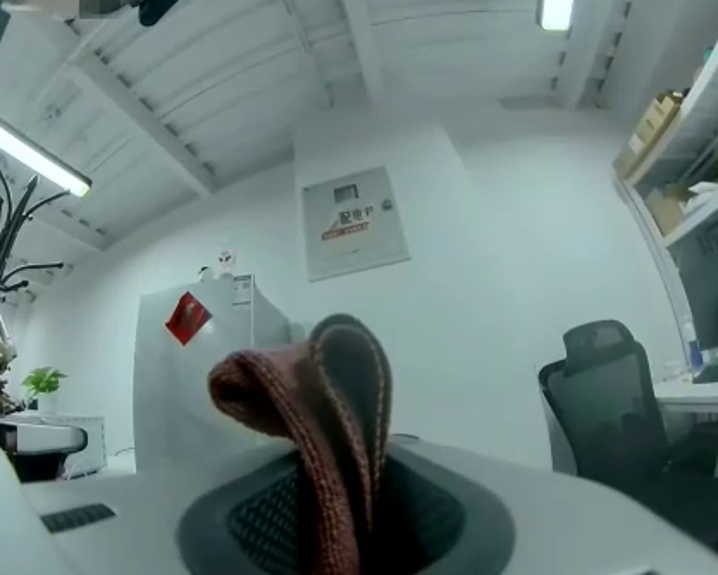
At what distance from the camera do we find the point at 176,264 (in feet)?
5.747

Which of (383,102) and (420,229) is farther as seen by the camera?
(383,102)

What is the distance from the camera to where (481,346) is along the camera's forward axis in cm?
94.3

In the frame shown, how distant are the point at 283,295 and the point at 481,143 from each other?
1.605 metres

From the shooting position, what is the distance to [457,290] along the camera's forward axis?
1037 millimetres

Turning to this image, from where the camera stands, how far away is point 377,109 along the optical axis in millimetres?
1517

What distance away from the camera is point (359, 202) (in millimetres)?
1279

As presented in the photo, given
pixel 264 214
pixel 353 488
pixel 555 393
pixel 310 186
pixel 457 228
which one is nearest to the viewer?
pixel 353 488

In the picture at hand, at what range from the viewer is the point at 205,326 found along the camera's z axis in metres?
0.816

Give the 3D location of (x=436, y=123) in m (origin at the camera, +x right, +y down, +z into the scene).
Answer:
(0.462, -0.979, 1.377)

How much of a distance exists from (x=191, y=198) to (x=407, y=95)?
1.912 m

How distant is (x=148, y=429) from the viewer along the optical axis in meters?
0.683

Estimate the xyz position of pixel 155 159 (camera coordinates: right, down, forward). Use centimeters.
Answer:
(-161.1, -104.9, 163.3)

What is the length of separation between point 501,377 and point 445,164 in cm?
105.8

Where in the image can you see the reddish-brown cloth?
(326,434)

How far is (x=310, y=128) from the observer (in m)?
1.585

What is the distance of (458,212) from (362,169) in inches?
22.40

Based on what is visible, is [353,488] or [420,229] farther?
[420,229]
